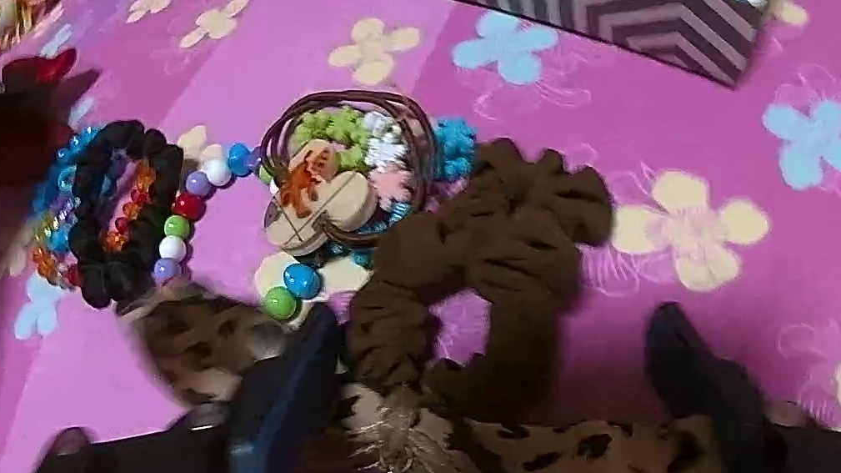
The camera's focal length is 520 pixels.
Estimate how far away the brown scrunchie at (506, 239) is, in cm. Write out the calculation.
Physical span ≈ 5.0 cm
Edges: (382, 237), (565, 311)
Span in pixels = √((565 - 382)² + (311 - 237)²) = 197 px
Distance = focal length · physical span / span in pixels = 520 · 5.0 / 197 = 13.2 cm
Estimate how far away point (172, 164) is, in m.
0.161
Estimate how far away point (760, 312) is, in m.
0.118
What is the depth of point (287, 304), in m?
0.133
